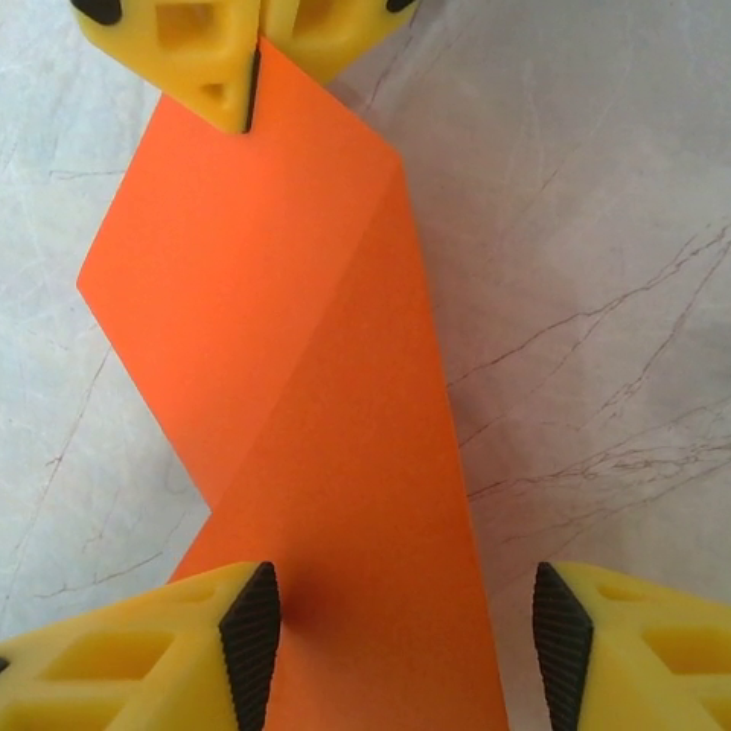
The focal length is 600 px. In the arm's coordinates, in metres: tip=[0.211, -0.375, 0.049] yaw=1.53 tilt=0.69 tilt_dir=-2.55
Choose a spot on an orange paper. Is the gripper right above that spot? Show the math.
Orange paper: at (280, 346)
Where the gripper would land: (409, 590)
Gap right in the image ≈ -0.029 m
Gap up in the image ≈ 0.041 m
Image right, in the arm's axes = (cos(yaw), sin(yaw)) = (cos(1.53), sin(1.53)) = (0.041, 0.999)
Image up, in the arm's axes = (-sin(yaw), cos(yaw)) = (-0.999, 0.041)
Move = gap right × image right + gap up × image up = -0.029 × (0.041, 0.999) + 0.041 × (-0.999, 0.041) = (-0.042, -0.027) m
Target = tip + move = (0.211, -0.375) + (-0.042, -0.027) = (0.169, -0.402) m
Length of the move = √((-0.042)² + (-0.027)²) = 0.050 m
Lined up (within 0.02 m)? 0.050 ≥ 0.02, so no
